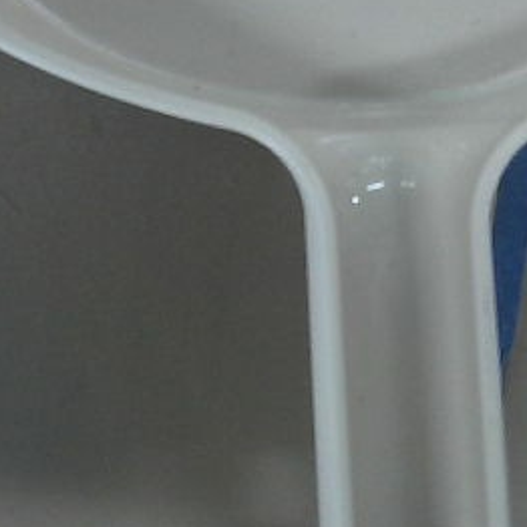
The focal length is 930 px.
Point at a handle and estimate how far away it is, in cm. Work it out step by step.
Location: (413, 515)
Edges: (319, 460), (504, 453)
Size in pixels = sqrt((504 - 319)**2 + (460 - 453)**2) = 185 px
Physical size ~ 2.9 cm
Depth = focal length * physical size / size in pixels = 930 * 2.9 / 185 = 14.6 cm
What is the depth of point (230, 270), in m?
0.23
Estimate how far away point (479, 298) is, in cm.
14.7
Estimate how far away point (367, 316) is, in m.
0.15
